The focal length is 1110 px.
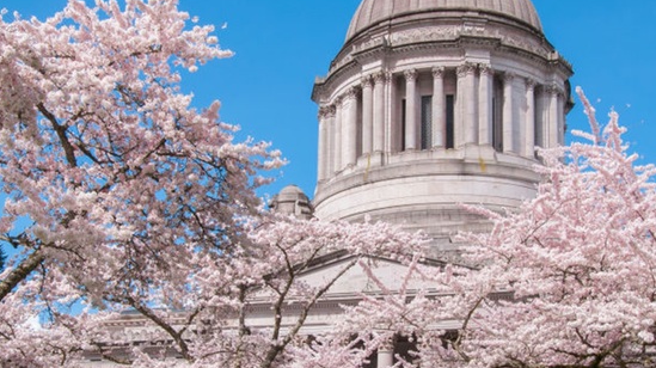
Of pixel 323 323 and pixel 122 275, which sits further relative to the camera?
pixel 323 323

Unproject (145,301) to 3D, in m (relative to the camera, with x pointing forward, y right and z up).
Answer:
(18.89, -3.11, -2.00)

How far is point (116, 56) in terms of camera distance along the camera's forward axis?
623 inches

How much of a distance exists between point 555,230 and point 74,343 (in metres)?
10.5

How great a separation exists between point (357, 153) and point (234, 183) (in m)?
42.6

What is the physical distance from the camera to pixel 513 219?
72.5 ft

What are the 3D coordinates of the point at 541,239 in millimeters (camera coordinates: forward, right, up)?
(21414, 4114, -1066)

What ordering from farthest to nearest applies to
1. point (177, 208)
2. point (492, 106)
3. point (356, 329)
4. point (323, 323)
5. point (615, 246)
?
point (492, 106) → point (323, 323) → point (356, 329) → point (615, 246) → point (177, 208)

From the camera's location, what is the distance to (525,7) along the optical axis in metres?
60.9

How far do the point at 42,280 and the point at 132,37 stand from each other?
11.9ft

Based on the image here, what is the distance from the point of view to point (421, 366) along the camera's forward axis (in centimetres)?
2551

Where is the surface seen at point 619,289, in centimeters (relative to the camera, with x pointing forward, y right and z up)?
(1931, 504, -183)

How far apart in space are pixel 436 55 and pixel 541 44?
6.55 metres

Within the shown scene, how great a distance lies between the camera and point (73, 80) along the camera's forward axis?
1364 centimetres

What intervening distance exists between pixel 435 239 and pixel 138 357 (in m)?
27.3

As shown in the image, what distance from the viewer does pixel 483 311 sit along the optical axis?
75.5 ft

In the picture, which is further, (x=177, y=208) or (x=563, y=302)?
(x=563, y=302)

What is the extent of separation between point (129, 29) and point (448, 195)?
39350 millimetres

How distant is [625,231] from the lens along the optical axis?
19.0 meters

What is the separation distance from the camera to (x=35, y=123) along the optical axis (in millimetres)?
13161

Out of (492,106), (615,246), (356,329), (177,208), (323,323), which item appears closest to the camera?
(177,208)

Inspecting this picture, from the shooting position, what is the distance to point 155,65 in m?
16.4

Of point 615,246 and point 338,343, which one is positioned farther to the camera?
point 338,343
